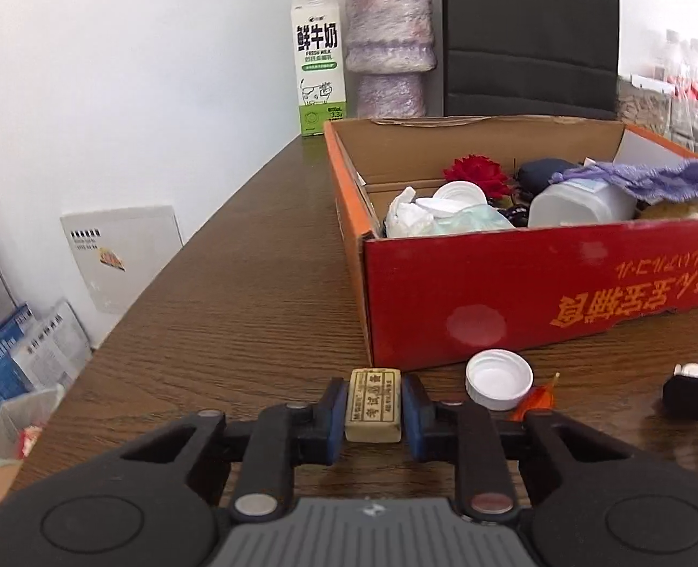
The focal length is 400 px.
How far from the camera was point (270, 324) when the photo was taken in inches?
8.72

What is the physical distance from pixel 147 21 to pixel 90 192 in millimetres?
453

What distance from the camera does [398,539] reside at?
50mm

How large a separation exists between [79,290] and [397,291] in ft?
4.110

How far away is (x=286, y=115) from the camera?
68.0cm

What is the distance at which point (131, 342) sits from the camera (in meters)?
0.218

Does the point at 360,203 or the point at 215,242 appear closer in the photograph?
the point at 360,203

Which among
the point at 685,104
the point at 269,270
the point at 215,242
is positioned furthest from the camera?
the point at 685,104

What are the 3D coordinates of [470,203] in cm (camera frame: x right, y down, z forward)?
(8.2, -5.5, 26.1)

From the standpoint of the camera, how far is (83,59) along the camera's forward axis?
0.653 m

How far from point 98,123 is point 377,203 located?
2.558 ft

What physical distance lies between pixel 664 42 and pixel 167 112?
954mm

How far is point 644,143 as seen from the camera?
0.318m

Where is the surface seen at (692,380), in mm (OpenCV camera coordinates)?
(143, 41, 120)

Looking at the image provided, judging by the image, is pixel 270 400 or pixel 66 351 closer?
pixel 270 400

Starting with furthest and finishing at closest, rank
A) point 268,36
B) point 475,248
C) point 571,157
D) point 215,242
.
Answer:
point 268,36
point 571,157
point 215,242
point 475,248

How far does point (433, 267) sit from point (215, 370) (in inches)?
4.75

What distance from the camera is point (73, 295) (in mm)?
1083

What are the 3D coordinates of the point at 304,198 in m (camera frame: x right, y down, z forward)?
(-0.042, -0.080, 0.374)

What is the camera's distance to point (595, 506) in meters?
0.049

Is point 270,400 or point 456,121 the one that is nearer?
point 270,400

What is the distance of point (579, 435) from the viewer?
78mm

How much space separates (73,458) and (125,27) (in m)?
0.826
